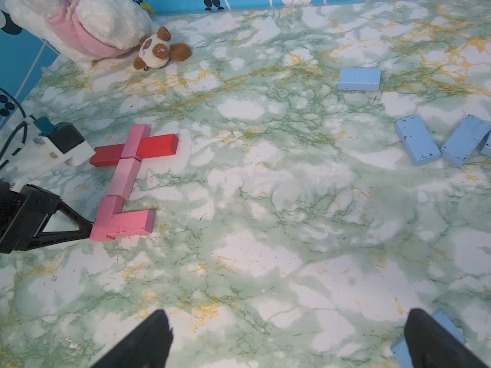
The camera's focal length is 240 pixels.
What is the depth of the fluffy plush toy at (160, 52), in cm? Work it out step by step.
Real span ~ 5.8 cm
Edges: (155, 34), (164, 64)
Span in pixels = sqrt((164 - 155)**2 + (64 - 34)**2) = 31 px
Distance = focal length * real span / span in pixels = 240 * 5.8 / 31 = 44.9 cm
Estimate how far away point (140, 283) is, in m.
0.31
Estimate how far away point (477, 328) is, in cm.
23.0
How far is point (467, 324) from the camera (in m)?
0.23
